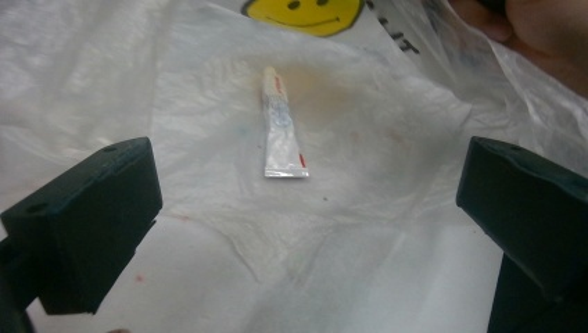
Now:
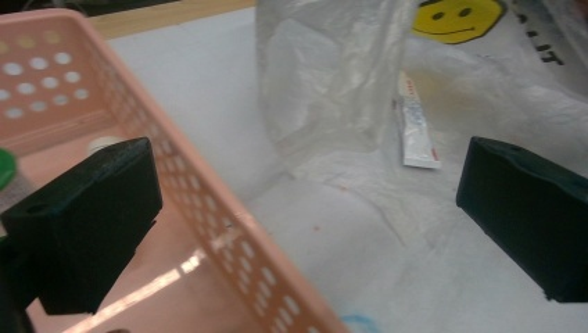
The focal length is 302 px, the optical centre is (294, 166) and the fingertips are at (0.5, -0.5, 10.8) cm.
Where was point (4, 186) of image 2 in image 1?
out of view
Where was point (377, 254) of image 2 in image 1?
[221, 300]
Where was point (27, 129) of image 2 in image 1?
out of view
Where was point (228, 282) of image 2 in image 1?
out of view
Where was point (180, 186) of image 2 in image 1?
out of view
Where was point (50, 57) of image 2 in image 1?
out of view
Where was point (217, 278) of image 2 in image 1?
out of view
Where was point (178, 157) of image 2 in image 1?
out of view
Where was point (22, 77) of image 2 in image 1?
out of view
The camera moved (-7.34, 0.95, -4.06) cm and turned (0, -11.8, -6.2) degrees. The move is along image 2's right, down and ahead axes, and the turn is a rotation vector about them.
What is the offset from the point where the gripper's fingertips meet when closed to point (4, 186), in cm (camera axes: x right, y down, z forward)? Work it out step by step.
Match in image 1: out of view, so can't triangulate
Estimated depth ≈ 15.2 cm
Right of the camera = (x - centre x) · depth / focal length = (4 - 294) · 15.2 / 302 = -14.6 cm
Down from the camera = (y - centre y) · depth / focal length = (186 - 166) · 15.2 / 302 = 1.0 cm
Offset = (right, down, depth) - fingertips = (-14.6, 1.0, 15.2) - (0.5, -0.5, 10.8) = (-15.1, 1.5, 4.4) cm
Would closing now pinch that exact spot? no
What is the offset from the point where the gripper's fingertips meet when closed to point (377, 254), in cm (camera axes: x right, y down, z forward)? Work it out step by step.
Match in image 1: (221, 300)
Lens distortion: small
Without the rotation = (221, 300) rotated by (0, 11.8, 6.2) degrees = (271, 291)
Parallax in x = 271 - 377 = -106 px
Pixels from centre = 271 - 294 = -23 px
Depth = (focal length · move right - pixels from centre · move ahead) / parallax = (302 · (-7.34) - (-23) · (-4.06)) / (-106) = (-2216.68 - 93.38) / (-106) = -2310.06 / (-106) = 21.8 cm
Right of the camera = (x - centre x) · depth / focal length = (377 - 294) · 21.8 / 302 = 6.0 cm
Down from the camera = (y - centre y) · depth / focal length = (254 - 166) · 21.8 / 302 = 6.4 cm
Offset = (right, down, depth) - fingertips = (6.0, 6.4, 21.8) - (0.5, -0.5, 10.8) = (5.5, 6.9, 11.0) cm
Would closing now pinch that exact spot? no
